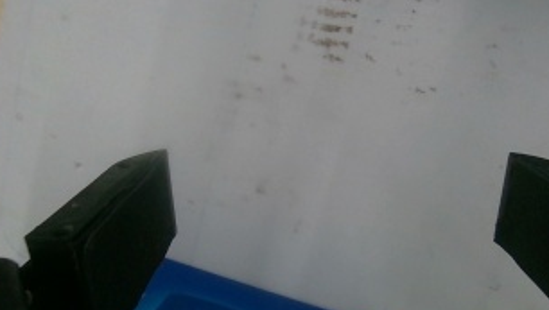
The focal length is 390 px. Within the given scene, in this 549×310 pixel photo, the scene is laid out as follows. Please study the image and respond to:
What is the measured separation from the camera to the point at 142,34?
1.003ft

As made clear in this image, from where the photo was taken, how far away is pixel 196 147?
0.308m

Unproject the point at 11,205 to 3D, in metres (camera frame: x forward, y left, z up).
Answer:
(0.343, 0.223, -0.042)

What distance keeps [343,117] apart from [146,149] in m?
0.158

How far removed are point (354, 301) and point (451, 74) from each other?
0.186 meters

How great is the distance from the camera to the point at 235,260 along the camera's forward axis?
1.026 ft

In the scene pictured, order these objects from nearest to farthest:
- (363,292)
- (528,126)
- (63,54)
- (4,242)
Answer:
1. (528,126)
2. (363,292)
3. (63,54)
4. (4,242)

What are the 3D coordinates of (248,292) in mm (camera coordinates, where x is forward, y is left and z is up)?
(301, 19, -105)

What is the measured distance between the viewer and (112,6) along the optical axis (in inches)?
12.11

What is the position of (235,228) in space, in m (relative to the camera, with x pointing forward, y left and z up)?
(0.310, 0.030, -0.058)

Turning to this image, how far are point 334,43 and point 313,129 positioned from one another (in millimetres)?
65

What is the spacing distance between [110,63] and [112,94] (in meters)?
0.024

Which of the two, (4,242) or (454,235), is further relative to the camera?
(4,242)

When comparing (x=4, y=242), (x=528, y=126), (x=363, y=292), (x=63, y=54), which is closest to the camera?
(x=528, y=126)

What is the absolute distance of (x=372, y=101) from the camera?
28.2 cm

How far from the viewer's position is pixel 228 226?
311mm

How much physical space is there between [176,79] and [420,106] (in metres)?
0.185

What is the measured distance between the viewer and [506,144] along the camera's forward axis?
0.885 feet

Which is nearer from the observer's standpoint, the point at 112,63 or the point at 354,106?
the point at 354,106

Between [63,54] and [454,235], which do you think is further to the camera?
[63,54]

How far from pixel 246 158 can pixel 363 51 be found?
0.119m

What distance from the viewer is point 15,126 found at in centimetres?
33.4

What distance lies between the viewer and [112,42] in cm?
31.1
